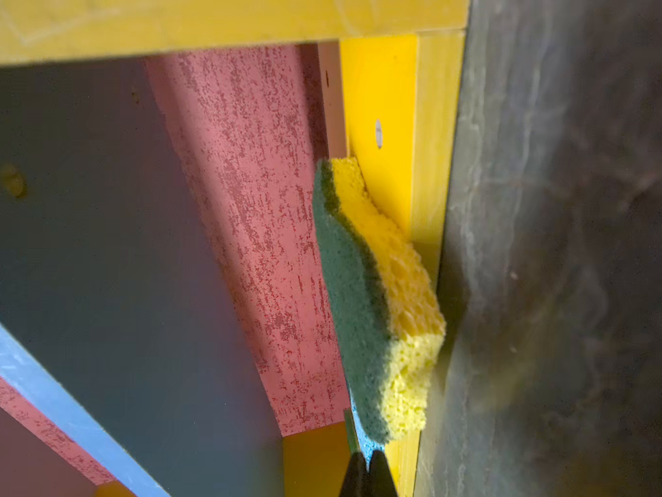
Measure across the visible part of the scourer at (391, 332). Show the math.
Physical span ~ 12.0 cm
Edge pixels: (353, 158), (413, 430)
Span in the image = sqrt((413 - 353)**2 + (430 - 158)**2) = 279 px
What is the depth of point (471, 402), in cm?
11.2
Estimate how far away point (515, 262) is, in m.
0.075
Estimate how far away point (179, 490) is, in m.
0.170
